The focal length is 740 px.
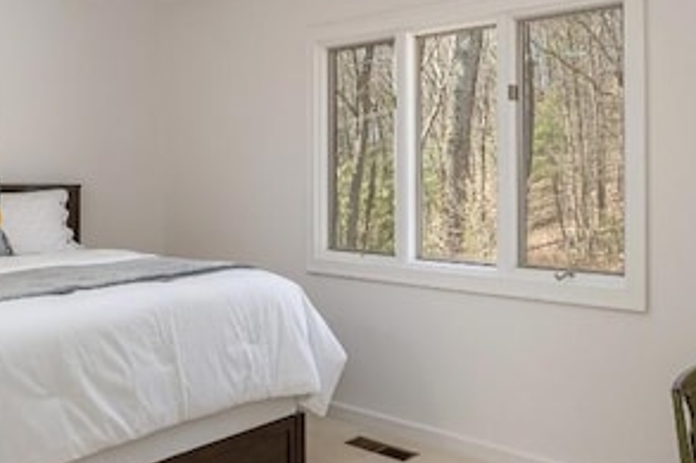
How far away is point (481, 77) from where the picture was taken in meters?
3.42

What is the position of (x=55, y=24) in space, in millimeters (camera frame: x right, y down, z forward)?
(-1728, -1230, 4352)

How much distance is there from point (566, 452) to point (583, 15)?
5.99ft

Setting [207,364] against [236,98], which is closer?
[207,364]

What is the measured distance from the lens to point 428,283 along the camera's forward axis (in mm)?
3555

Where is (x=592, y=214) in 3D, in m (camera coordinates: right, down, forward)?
(1.03, -0.08, 3.11)

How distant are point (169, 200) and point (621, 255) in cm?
299

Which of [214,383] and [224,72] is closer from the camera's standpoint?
[214,383]

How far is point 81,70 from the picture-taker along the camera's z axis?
4.51 m

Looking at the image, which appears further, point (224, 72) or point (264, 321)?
point (224, 72)

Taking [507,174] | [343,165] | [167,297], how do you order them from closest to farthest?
[167,297], [507,174], [343,165]

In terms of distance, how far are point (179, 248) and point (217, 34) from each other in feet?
4.58

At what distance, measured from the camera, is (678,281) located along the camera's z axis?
279 centimetres

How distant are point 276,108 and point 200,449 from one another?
2023 millimetres

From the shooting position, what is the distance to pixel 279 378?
294 cm

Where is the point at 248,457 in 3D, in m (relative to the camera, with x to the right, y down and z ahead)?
(-0.38, 0.86, 2.97)

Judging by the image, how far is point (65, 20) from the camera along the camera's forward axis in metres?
4.39

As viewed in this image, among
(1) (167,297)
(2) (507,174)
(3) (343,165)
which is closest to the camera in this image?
(1) (167,297)

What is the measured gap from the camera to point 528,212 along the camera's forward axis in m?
3.31

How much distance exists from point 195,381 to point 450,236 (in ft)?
4.91

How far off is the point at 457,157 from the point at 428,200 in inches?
10.5

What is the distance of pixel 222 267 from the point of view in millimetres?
3213

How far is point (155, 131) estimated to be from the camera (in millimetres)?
4906
